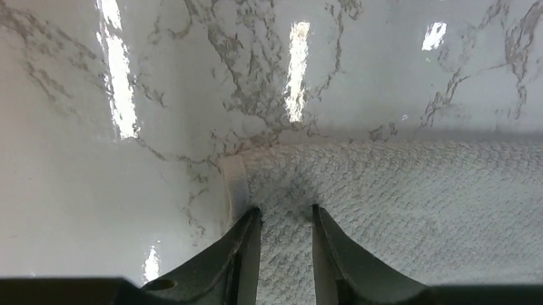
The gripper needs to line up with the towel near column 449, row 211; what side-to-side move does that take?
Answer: Should be 7.9 centimetres to the right.
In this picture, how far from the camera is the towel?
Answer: Estimated at 17.0 centimetres.
